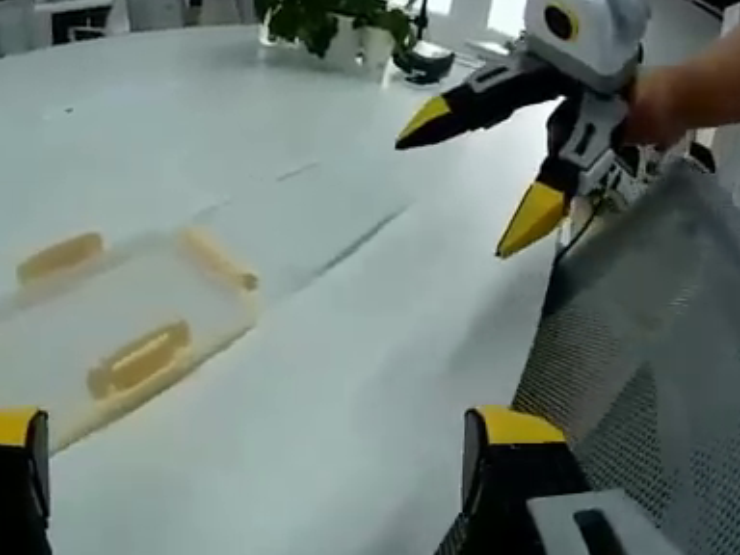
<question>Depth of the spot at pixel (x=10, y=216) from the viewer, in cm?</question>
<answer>23.4 cm</answer>
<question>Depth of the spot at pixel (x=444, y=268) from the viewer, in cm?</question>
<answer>32.8 cm</answer>
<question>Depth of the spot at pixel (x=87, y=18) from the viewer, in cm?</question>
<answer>212.1 cm</answer>
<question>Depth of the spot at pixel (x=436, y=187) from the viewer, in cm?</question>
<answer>44.3 cm</answer>
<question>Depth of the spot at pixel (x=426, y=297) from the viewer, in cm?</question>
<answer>29.6 cm</answer>
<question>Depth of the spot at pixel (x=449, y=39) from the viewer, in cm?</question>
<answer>486.5 cm</answer>
